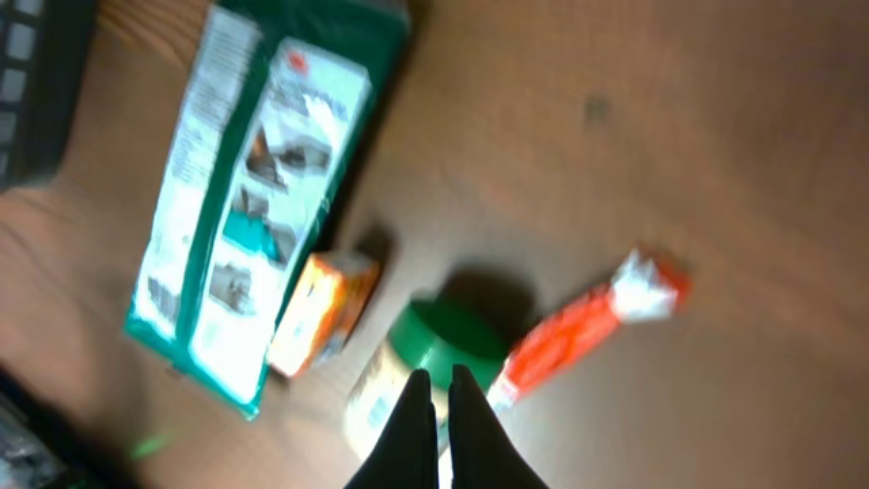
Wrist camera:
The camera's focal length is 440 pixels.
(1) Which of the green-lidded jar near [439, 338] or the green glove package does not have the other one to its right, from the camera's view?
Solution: The green-lidded jar
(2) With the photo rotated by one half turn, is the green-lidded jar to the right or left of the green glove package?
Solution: Left
